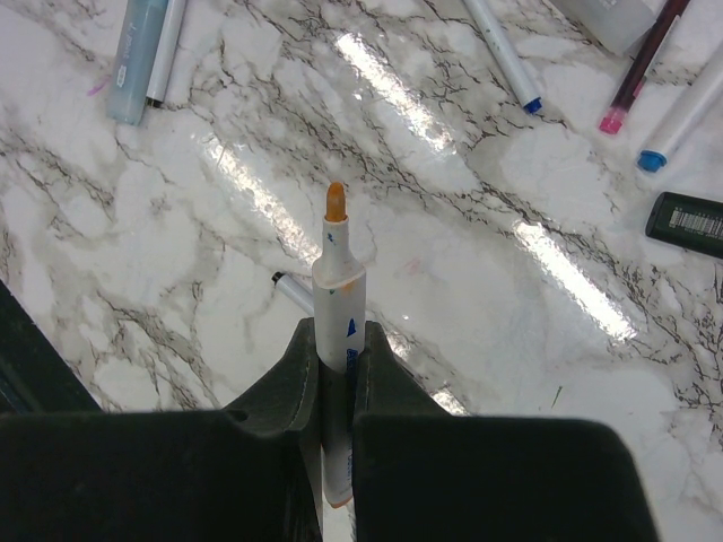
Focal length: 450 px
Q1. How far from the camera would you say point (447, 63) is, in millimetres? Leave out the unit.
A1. 244

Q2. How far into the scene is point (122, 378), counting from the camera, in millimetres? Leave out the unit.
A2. 316

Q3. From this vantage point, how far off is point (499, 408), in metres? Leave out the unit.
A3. 0.258

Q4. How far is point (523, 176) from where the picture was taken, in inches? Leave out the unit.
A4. 9.5

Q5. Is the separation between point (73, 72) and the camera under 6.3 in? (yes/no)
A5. No

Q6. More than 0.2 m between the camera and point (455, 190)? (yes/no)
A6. Yes

